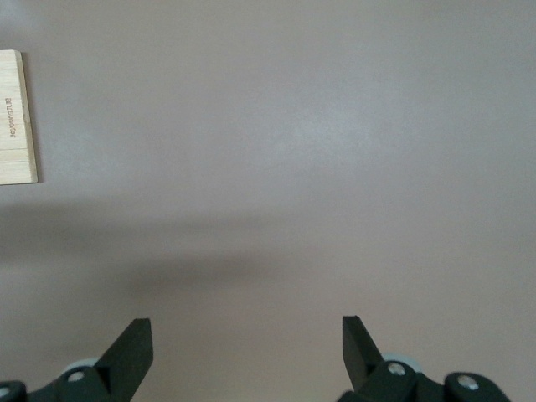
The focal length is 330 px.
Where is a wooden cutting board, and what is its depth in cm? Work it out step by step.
Pixel: (18, 157)
Endpoints: (18, 52), (18, 182)
Size in pixels = 182 - 52 = 130 px
True size ≈ 23.7 cm
Depth = focal length × true size / size in pixels = 330 × 23.7 / 130 = 60.2 cm
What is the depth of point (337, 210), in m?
0.603
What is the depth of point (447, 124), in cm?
58.0
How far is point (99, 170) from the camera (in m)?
0.607
